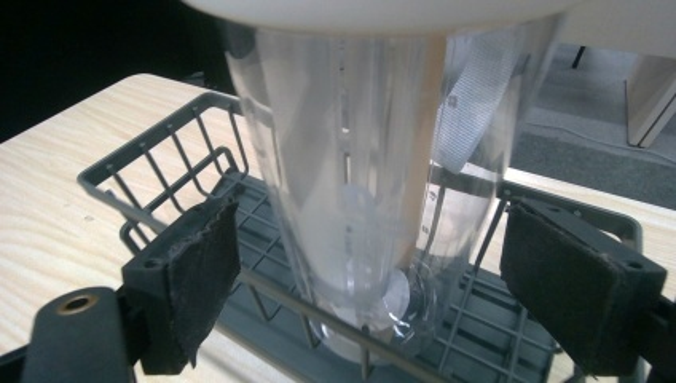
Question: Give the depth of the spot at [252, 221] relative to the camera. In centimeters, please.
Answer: 24.0 centimeters

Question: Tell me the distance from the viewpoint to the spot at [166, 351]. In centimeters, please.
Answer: 6.6 centimeters

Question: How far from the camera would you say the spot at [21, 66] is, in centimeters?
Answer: 53.0 centimeters

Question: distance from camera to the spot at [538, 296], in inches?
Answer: 3.2 inches

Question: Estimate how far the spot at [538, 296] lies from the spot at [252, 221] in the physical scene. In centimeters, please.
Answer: 19.1 centimeters

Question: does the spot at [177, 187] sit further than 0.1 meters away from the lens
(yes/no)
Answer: yes

